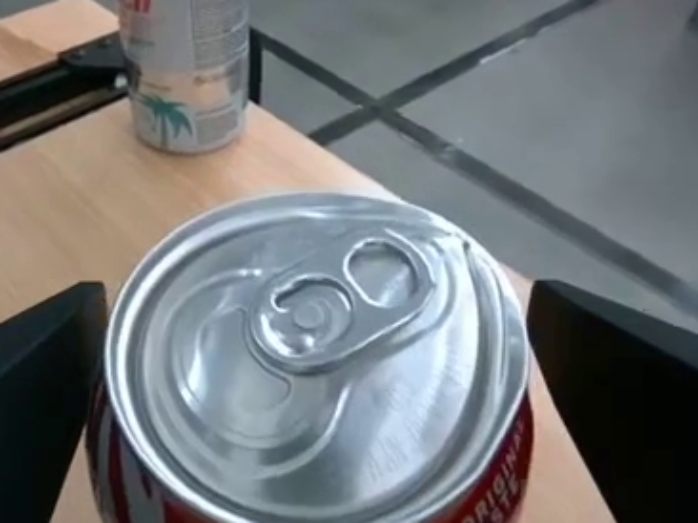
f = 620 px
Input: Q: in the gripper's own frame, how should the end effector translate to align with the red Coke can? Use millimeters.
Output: Left: 13 mm, then down: 3 mm.
